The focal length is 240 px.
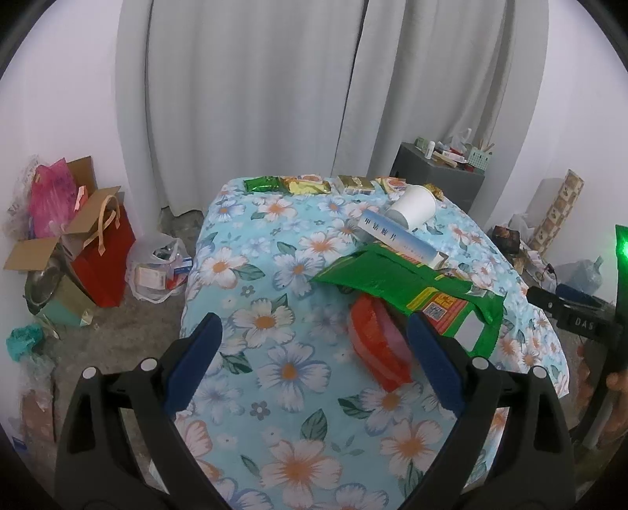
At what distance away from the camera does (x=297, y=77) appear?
82.1cm

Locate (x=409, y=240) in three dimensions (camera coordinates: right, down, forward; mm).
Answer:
(123, -12, 298)

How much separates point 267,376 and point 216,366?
0.052 m

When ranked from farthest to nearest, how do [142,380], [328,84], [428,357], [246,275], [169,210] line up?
1. [169,210]
2. [328,84]
3. [246,275]
4. [428,357]
5. [142,380]

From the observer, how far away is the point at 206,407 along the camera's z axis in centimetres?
16.9

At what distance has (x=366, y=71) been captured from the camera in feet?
2.852

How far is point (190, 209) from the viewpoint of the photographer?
3.674 feet

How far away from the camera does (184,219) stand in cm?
112.0

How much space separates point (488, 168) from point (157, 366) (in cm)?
185.6

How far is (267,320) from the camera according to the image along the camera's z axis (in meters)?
0.250

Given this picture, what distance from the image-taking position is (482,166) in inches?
48.62

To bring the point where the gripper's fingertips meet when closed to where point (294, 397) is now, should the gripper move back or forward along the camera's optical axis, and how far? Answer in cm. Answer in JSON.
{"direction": "forward", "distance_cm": 6.0}

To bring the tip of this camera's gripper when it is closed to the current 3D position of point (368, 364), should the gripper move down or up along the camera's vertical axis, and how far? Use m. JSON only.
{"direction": "down", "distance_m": 0.073}

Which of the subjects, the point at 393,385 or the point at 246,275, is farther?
the point at 246,275

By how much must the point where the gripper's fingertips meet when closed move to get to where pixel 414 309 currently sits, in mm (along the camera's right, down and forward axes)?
(81, 13, 49)

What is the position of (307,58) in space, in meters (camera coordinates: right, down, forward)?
(-0.030, -0.790, 0.766)

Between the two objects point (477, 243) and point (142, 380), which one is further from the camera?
point (477, 243)

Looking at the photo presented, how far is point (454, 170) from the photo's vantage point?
3.705ft

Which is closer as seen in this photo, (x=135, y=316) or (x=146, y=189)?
(x=135, y=316)

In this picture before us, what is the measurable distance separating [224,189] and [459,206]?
1447 millimetres

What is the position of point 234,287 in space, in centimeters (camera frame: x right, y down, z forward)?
(-9.7, 4.6, 27.5)

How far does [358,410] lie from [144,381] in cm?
19.5

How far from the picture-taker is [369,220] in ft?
1.139

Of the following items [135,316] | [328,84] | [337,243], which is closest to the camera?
[337,243]

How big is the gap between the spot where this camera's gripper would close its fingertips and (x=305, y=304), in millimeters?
144

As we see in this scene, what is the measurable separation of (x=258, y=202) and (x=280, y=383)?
0.309 meters

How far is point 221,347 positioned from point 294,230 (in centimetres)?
20.6
